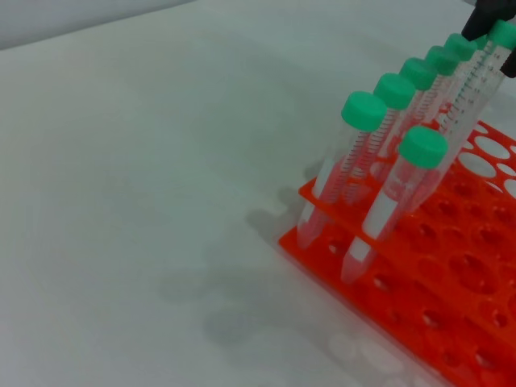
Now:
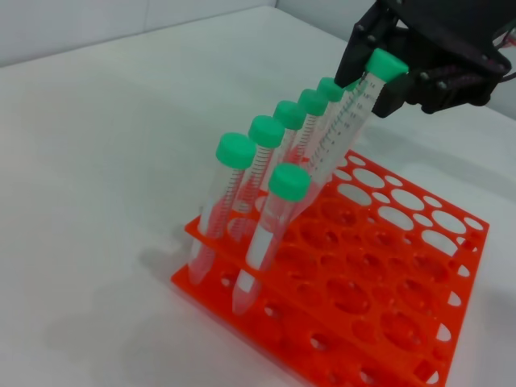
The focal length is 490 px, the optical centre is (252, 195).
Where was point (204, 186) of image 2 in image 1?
[309, 149]
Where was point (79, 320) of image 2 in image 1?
[192, 273]
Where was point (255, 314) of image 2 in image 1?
[363, 284]
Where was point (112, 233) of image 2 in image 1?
[220, 191]
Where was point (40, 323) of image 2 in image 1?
[157, 273]
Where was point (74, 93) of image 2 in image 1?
[182, 49]
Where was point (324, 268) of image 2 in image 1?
[445, 242]
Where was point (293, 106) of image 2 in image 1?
[421, 64]
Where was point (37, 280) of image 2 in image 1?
[153, 231]
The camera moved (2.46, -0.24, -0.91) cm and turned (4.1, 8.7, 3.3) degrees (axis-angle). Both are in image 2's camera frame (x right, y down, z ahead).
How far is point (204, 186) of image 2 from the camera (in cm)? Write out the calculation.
Match in image 1: (309, 149)
Lens distortion: small
Without the rotation = (309, 149) rotated by (-4.1, -8.7, -3.3) degrees = (233, 183)
Disparity in x = 233 - 204 = 29 px
Pixels from centre = 233 - 252 = -19 px
Depth = (focal length * move right - pixels from centre * move ahead) / disparity = (490 * 2.46 - (-19) * (-0.91)) / 29 = (1205.4 - 17.29) / 29 = 1188.11 / 29 = 41.0 cm
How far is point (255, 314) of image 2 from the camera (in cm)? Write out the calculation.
Match in image 1: (363, 284)
Lens distortion: small
Without the rotation = (363, 284) rotated by (-4.1, -8.7, -3.3) degrees = (294, 314)
Disparity in x = 294 - 255 = 39 px
Pixels from centre = 294 - 252 = 42 px
Depth = (focal length * move right - pixels from centre * move ahead) / disparity = (490 * 2.46 - 42 * (-0.91)) / 39 = (1205.4 - (-38.22)) / 39 = 1243.62 / 39 = 31.9 cm
